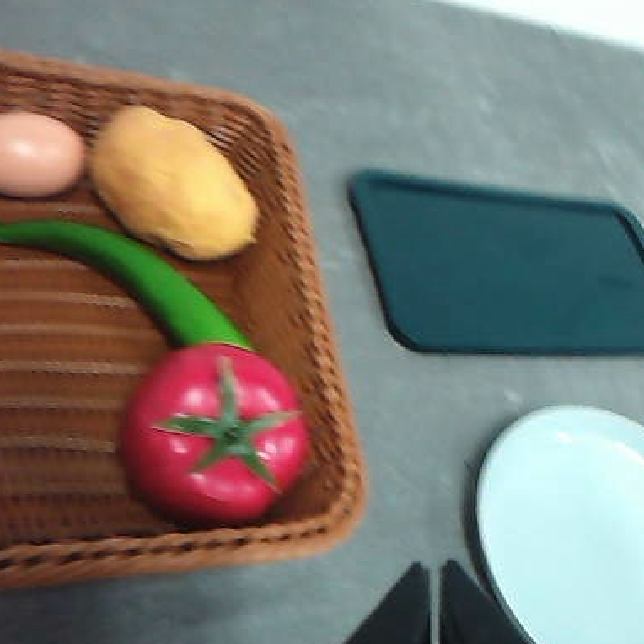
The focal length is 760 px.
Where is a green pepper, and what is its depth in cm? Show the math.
Location: (128, 277)
Edges: (28, 221), (248, 343)
Apparent size = sqrt((248 - 28)**2 + (343 - 221)**2) = 252 px
Real size ~ 13.1 cm
Distance = focal length * real size / apparent size = 760 * 13.1 / 252 = 39.5 cm
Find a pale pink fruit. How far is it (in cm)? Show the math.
Location: (24, 152)
Edges: (22, 112), (22, 198)
Apparent size = 198 - 112 = 86 px
Real size ~ 4.3 cm
Distance = focal length * real size / apparent size = 760 * 4.3 / 86 = 38.0 cm
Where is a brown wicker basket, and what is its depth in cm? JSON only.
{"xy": [319, 439], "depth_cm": 36.2}
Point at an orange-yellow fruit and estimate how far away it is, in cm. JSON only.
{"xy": [174, 179], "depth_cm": 39.8}
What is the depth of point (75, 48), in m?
0.514
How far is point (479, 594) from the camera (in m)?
0.109
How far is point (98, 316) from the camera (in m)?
0.398
